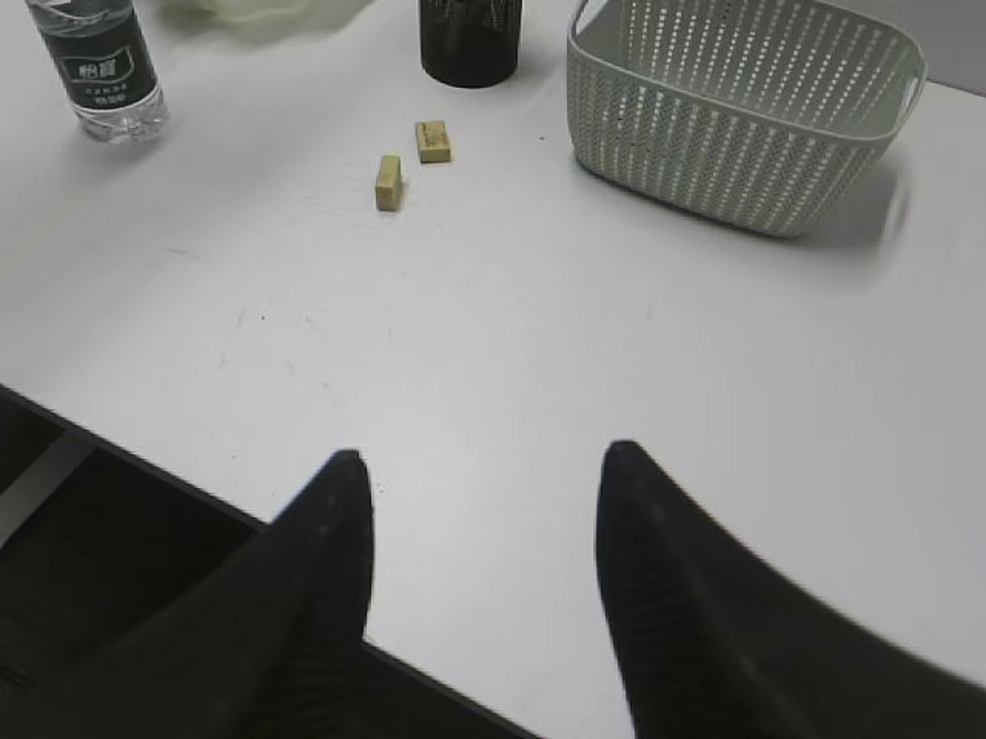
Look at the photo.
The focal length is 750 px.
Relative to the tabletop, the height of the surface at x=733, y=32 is five centimetres.
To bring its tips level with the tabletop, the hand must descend twenty-two centimetres.
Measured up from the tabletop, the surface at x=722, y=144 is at seven centimetres.
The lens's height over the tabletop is thirty-three centimetres.
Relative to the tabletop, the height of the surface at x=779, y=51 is five centimetres.
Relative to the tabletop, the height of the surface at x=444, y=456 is zero centimetres.
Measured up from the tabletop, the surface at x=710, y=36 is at five centimetres.
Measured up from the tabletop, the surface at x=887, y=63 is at seven centimetres.
